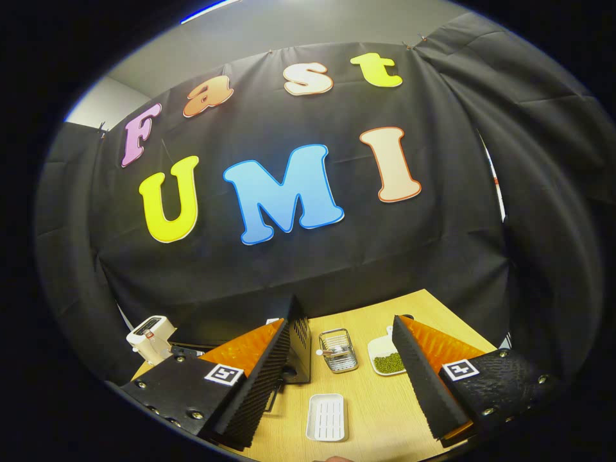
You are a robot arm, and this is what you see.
Operator: Along the viewing direction, how far away is point (320, 287) (cm)? Return JSON.
Robot: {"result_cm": 68.3}
Operator: I'd like to know the distance between point (304, 373) and point (320, 287). (in cm) Return JSON.
Robot: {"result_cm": 35.3}
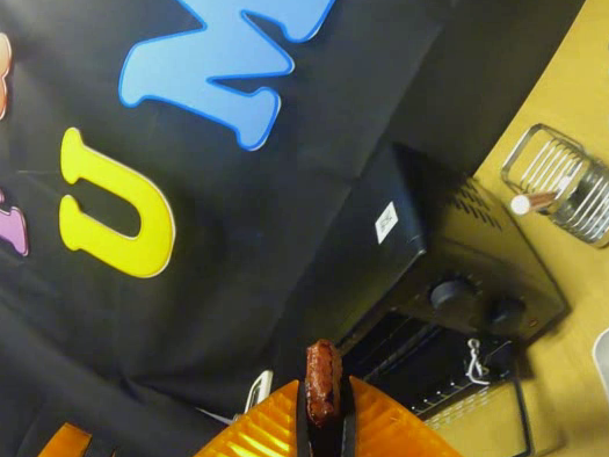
Operator: Along the viewing direction, how far away is point (56, 406) (cm)? Return JSON.
Robot: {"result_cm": 73.3}
Operator: I'd like to know the distance between point (414, 22) and point (56, 406). (in cm) Return JSON.
Robot: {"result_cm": 126.3}
